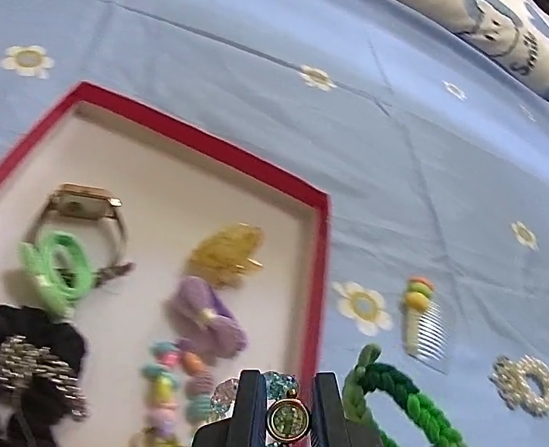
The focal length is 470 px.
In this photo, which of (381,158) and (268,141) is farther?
(381,158)

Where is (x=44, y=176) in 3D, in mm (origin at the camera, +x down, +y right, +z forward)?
(-34, -151, 282)

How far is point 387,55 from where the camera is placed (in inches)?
27.28

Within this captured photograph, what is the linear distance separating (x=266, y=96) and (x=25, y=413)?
370mm

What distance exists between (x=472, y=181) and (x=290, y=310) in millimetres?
373

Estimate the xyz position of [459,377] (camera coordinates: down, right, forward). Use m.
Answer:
(0.121, 0.148, 0.338)

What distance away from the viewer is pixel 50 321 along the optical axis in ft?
0.700

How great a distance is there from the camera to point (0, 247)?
0.235 meters

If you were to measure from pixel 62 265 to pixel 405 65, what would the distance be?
633 mm

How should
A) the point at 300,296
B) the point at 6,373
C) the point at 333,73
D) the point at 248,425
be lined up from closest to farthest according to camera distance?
1. the point at 248,425
2. the point at 6,373
3. the point at 300,296
4. the point at 333,73

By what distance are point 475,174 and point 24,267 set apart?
1.785 ft

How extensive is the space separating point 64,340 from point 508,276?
0.448 meters

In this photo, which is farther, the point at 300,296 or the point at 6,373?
the point at 300,296

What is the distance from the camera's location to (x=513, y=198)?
0.603 meters

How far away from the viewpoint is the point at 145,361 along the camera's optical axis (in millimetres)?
236

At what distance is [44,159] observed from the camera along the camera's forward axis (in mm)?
291

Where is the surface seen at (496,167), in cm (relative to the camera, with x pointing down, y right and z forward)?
(-8.9, 32.7, 63.7)

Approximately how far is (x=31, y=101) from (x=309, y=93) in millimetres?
291

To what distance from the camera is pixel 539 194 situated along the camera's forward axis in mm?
672

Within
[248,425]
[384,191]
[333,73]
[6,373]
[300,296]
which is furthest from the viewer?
[333,73]

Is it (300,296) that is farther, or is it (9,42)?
(9,42)

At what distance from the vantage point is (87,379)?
8.40 inches

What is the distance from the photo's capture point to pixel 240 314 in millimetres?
285
